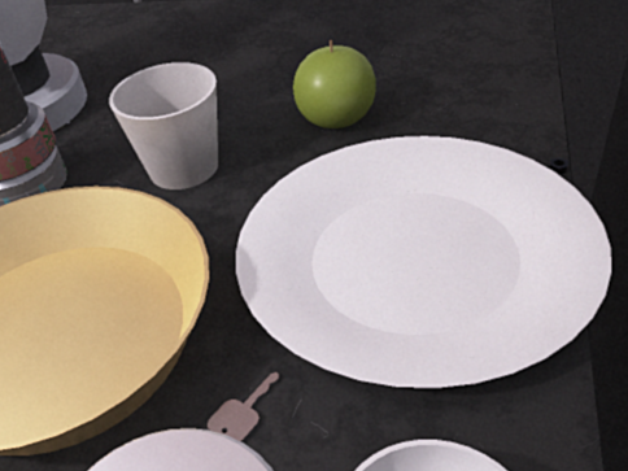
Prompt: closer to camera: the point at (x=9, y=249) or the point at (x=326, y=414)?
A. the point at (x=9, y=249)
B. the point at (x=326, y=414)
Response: B.

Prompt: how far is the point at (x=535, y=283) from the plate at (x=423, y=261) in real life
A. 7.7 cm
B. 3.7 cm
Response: A.

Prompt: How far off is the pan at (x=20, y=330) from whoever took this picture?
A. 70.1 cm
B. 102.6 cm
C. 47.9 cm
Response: C.

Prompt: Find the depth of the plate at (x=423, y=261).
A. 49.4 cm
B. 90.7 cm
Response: A.

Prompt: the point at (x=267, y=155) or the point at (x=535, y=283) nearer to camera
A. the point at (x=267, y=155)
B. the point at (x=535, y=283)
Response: B.

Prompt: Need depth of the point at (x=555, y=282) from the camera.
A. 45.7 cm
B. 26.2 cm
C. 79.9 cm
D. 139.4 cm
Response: A.

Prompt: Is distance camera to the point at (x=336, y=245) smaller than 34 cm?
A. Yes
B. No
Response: B.

